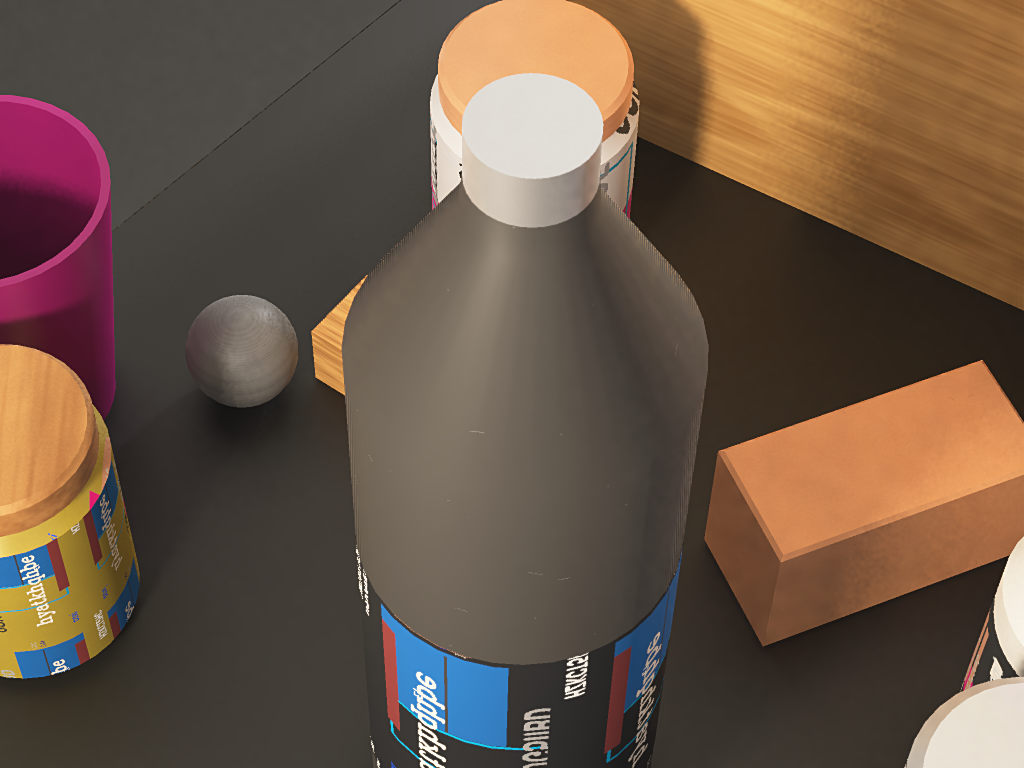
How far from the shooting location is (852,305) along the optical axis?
852 millimetres

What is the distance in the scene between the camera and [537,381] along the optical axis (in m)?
0.510

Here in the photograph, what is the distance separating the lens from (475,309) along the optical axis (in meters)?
0.505

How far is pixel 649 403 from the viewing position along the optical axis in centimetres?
52.5

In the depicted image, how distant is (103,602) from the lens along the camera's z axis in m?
0.738

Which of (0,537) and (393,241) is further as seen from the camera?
(393,241)

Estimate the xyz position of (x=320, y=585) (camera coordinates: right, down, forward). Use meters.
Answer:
(-0.065, 0.068, 0.778)

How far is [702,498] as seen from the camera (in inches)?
31.54

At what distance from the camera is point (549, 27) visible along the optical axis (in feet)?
2.622

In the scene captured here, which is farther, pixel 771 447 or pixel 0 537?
pixel 771 447

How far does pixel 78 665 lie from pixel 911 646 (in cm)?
27.7

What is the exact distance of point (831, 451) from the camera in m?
0.745

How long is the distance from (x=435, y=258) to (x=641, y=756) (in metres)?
0.221

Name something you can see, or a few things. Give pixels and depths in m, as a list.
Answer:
- bottle [521, 455]: 0.518 m

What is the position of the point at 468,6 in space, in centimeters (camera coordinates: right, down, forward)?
(-1.8, -15.5, 94.0)

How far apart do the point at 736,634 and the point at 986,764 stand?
0.159m

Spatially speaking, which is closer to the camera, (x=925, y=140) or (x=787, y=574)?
(x=787, y=574)

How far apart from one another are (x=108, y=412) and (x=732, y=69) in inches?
10.20
